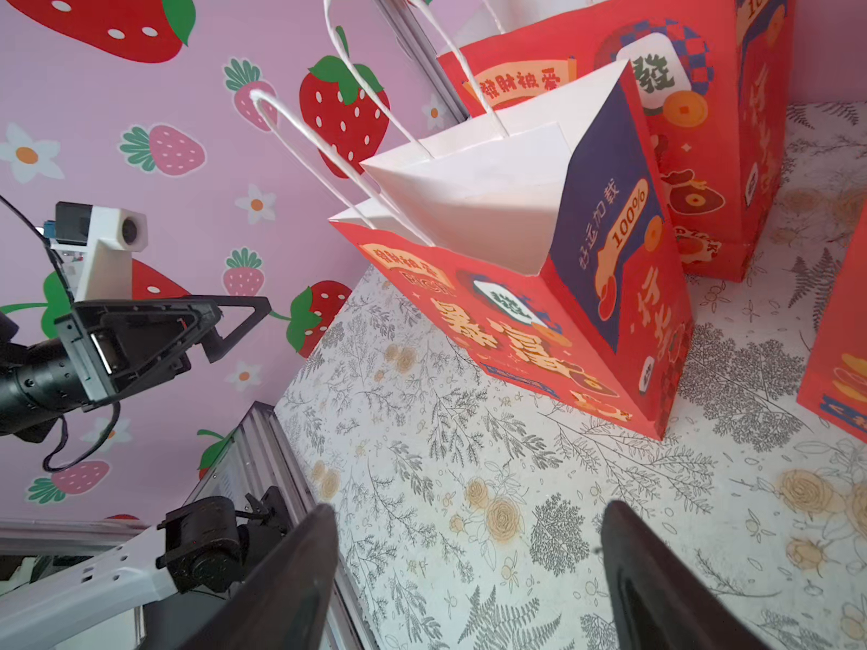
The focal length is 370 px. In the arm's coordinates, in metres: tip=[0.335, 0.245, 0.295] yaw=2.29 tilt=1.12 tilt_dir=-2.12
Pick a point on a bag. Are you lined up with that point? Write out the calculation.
Bag: pixel (709, 57)
Where the gripper would land if lowered vertically: (646, 559)
Error right in the picture ≈ 0.116 m
Error up in the picture ≈ 0.208 m
Picture right, in the arm's axes = (cos(yaw), sin(yaw)) = (cos(2.29), sin(2.29)) = (-0.659, 0.752)
Picture up, in the arm's axes = (-sin(yaw), cos(yaw)) = (-0.752, -0.659)
Move = error right × picture right + error up × picture up = 0.116 × (-0.659, 0.752) + 0.208 × (-0.752, -0.659) = (-0.233, -0.050) m
Goal = tip + move = (0.335, 0.245) + (-0.233, -0.050) = (0.102, 0.195) m
Length of the move = √((-0.233)² + (-0.050)²) = 0.238 m
Lined up (within 0.02 m)? 0.238 ≥ 0.02, so no
